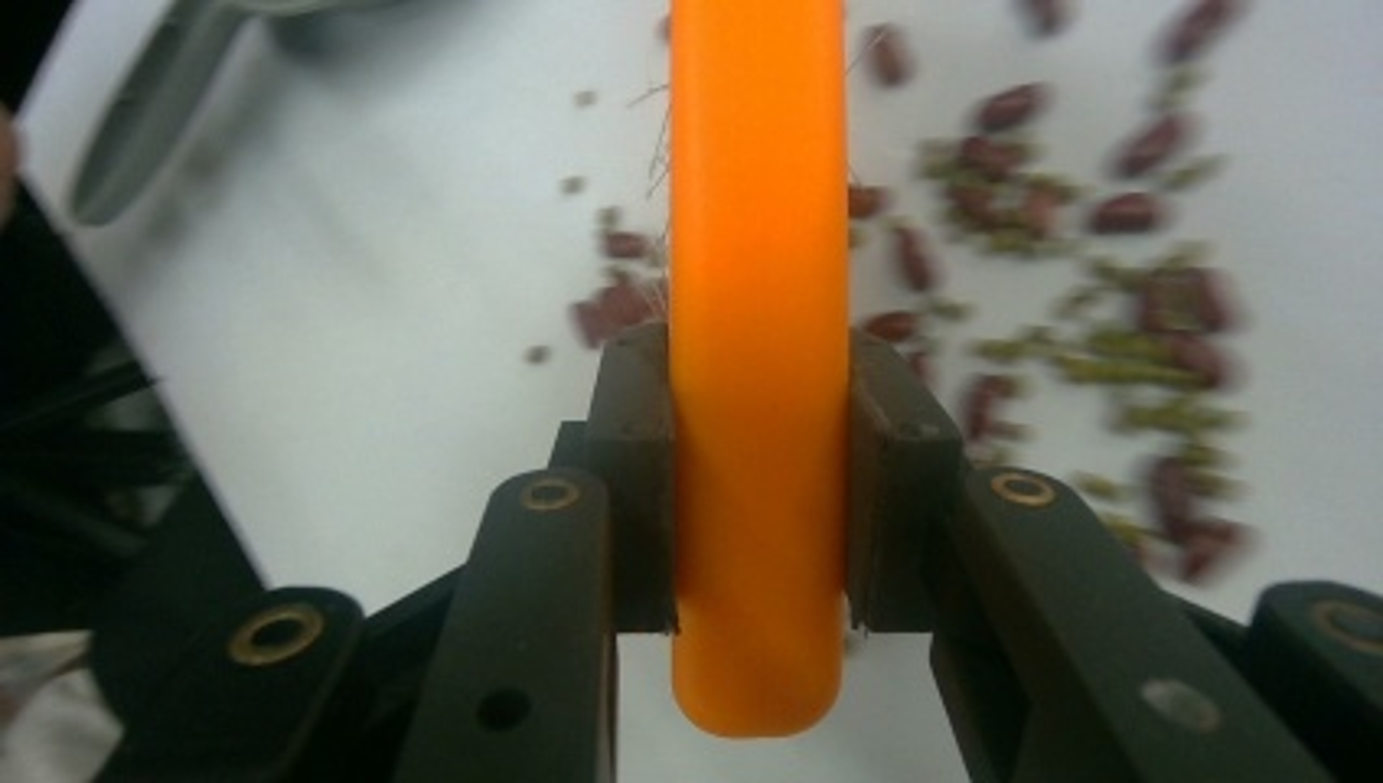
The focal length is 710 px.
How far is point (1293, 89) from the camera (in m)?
0.14
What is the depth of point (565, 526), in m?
0.07
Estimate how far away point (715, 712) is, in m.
0.09
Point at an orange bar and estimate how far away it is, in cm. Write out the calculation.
Pixel: (761, 350)
Endpoints: (673, 368), (846, 368)
Size in the image = 846 − 673 = 173 px
Actual size ≈ 2.1 cm
Distance = focal length × actual size ÷ size in the image = 710 × 2.1 ÷ 173 = 8.6 cm
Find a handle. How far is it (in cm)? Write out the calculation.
Pixel: (154, 102)
Endpoints: (121, 92), (180, 127)
Size in the image = √((180 − 121)² + (127 − 92)²) = 69 px
Actual size ≈ 2.4 cm
Distance = focal length × actual size ÷ size in the image = 710 × 2.4 ÷ 69 = 24.7 cm
